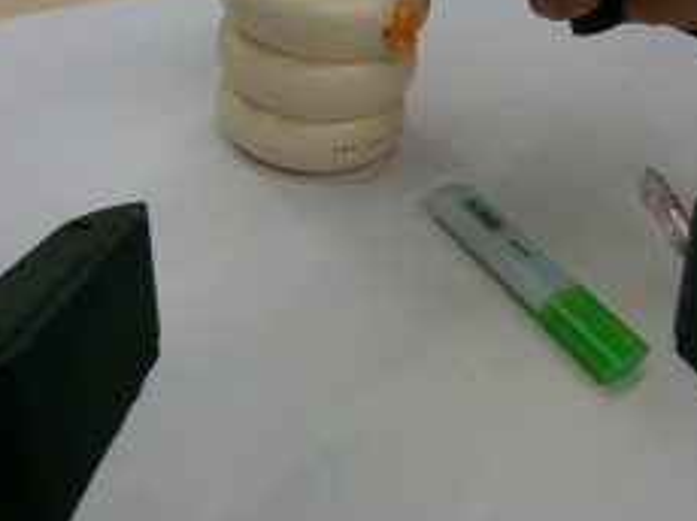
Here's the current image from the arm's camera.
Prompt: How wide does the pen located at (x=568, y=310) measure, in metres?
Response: Best guess: 0.022 metres.

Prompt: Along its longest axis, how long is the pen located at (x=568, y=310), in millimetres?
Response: Roughly 116 millimetres.

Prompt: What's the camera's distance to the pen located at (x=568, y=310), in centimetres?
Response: About 26.9 centimetres from the camera.

